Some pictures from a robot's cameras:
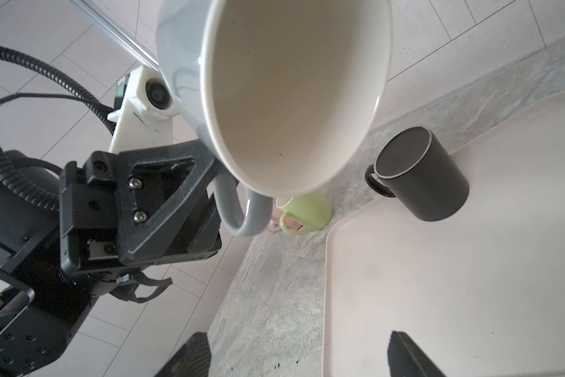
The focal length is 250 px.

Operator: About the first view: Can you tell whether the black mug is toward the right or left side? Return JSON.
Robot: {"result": "right"}
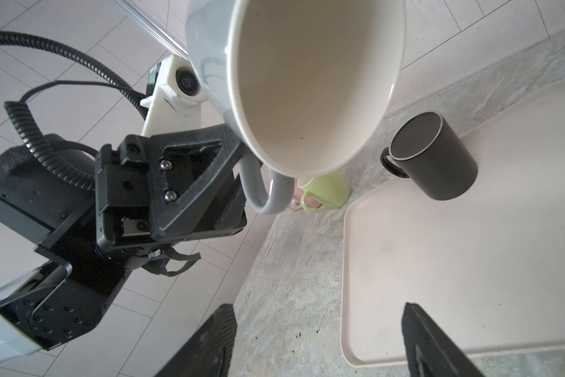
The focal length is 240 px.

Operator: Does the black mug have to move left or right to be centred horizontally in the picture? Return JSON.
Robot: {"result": "left"}
